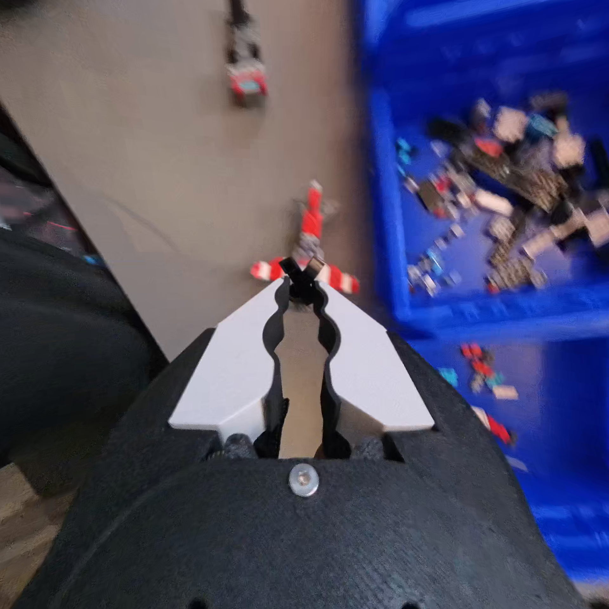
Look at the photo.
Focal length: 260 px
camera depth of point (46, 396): 27.1 cm
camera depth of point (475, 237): 27.5 cm
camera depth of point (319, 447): 32.0 cm
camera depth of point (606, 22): 18.3 cm
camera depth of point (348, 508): 4.7 cm
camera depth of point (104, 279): 33.6 cm
